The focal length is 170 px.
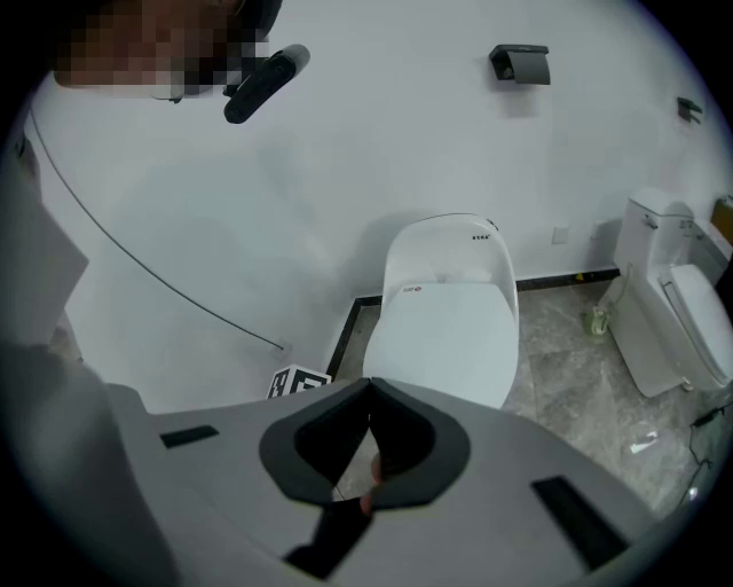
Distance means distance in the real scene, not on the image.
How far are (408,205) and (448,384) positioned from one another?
68.6 cm

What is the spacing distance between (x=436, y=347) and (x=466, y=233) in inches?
12.94

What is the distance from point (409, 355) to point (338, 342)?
2.314 ft

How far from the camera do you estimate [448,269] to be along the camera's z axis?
53.0 centimetres

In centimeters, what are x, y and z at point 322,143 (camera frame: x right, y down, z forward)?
(-19.4, -61.9, 57.3)

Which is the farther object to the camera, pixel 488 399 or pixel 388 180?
pixel 388 180

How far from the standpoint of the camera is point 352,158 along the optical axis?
0.603m

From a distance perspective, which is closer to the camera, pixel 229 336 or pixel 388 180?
pixel 229 336

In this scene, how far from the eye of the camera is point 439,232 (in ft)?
1.586

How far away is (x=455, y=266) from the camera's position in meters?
0.511

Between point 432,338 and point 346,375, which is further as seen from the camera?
point 346,375

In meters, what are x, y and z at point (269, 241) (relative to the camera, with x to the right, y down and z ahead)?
(-0.459, -0.241, 0.718)

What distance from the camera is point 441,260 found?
20.82 inches

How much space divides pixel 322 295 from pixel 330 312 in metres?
0.120

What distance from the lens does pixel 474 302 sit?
42.9 centimetres

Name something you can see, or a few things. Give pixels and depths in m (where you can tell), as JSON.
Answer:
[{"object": "white wall", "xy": [344, 149], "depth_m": 0.580}, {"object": "grey floor", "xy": [574, 344]}, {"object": "black box", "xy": [518, 63]}]

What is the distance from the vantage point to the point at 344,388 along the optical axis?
9.1cm

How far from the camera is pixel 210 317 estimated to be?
1.537 ft
